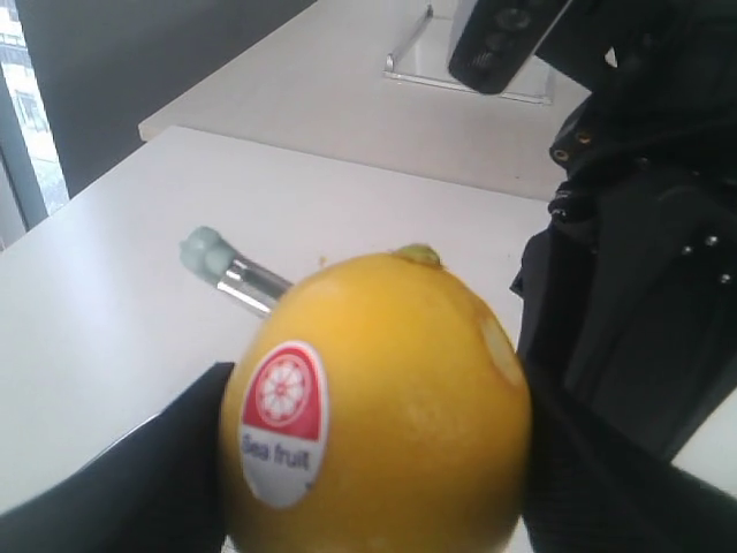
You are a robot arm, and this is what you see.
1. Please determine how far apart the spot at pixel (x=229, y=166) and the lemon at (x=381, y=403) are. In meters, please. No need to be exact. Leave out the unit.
0.54
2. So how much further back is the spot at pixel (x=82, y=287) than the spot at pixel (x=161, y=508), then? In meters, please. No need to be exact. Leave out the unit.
0.36
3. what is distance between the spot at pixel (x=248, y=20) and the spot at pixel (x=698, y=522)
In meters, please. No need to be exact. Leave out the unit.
1.00
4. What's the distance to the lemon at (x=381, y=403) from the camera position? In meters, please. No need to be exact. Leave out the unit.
0.08
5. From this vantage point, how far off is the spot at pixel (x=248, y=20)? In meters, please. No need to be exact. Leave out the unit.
0.94
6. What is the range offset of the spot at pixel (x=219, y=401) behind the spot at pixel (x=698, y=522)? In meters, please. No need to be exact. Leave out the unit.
0.03
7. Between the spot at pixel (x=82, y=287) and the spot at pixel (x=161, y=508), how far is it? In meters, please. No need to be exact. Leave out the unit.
0.41
